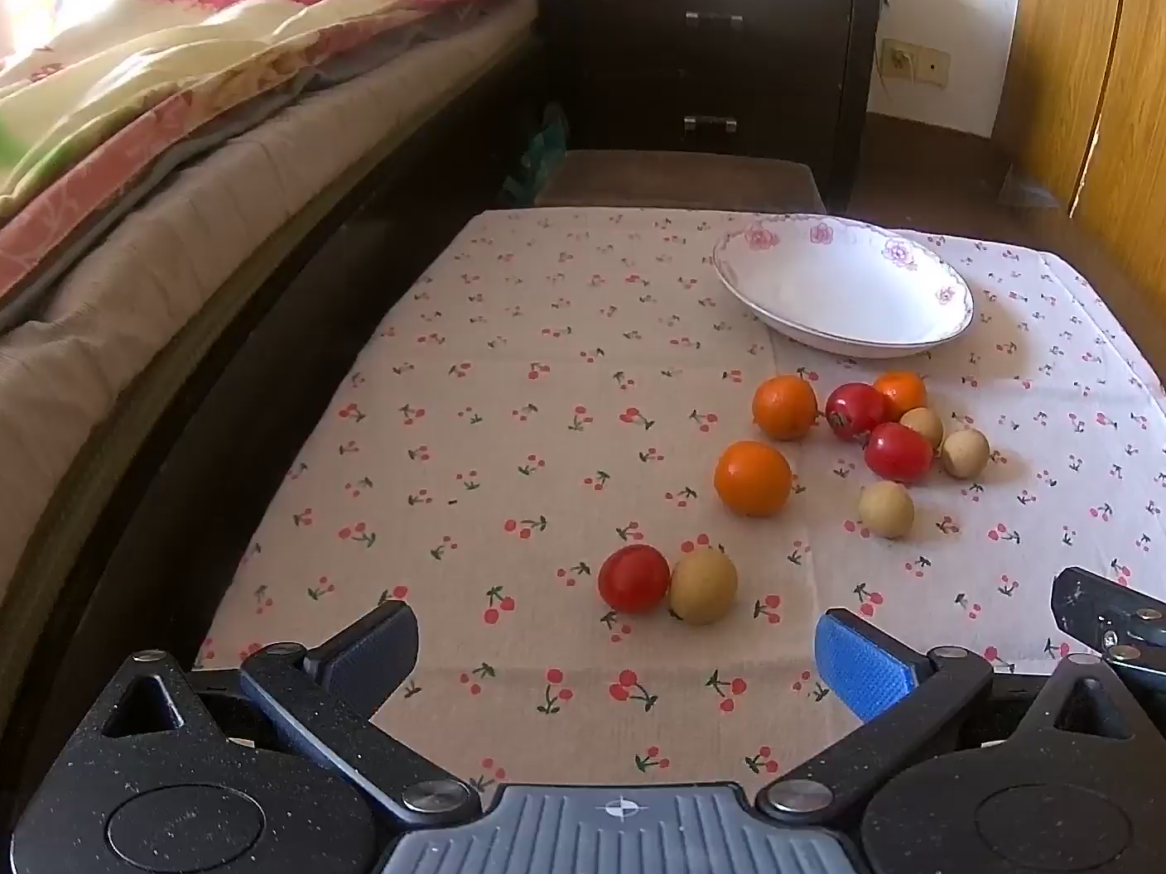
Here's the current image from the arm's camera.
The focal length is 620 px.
**Question:** Against the small red tomato seen at column 633, row 577 as a reference, what is the depth of the white floral plate seen at column 840, row 285 relative to the camera? Answer farther or closer.
**Answer:** farther

**Question:** Is the small red tomato seen at column 633, row 577 narrow enough for the fingers, given they open to 0.59 in? Reply YES or NO.
**Answer:** NO

**Question:** From the cherry-print cloth seen at column 542, row 409, in which camera directions and by how much does the small red tomato seen at column 633, row 577 lie? Left/right, up/down, forward/back please. Give it in inches. Positive means right and down and forward.
**Answer:** (1.9, 3.0, -3.8)

**Question:** Starting at the small red tomato seen at column 633, row 577 in the picture, would you move down or up to reach the white floral plate seen at column 840, row 285?
**Answer:** up

